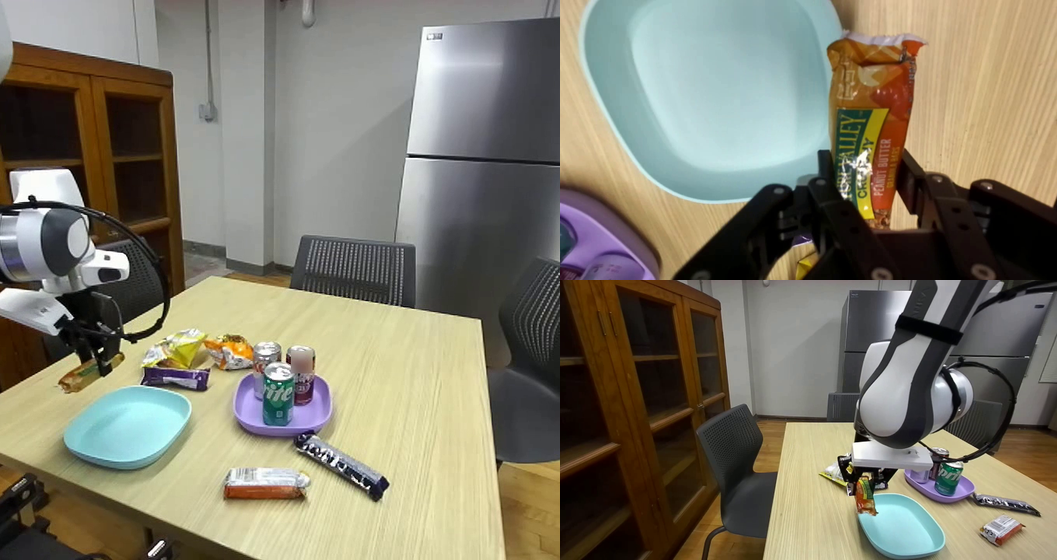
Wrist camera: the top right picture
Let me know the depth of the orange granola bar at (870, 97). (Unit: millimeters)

131 millimeters

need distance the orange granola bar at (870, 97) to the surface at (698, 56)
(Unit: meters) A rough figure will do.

0.16 meters

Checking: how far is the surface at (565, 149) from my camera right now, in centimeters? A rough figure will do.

26 centimeters

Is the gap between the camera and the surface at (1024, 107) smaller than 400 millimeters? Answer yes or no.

Yes

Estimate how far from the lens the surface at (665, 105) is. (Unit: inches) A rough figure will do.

9 inches

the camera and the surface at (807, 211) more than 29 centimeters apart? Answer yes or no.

No

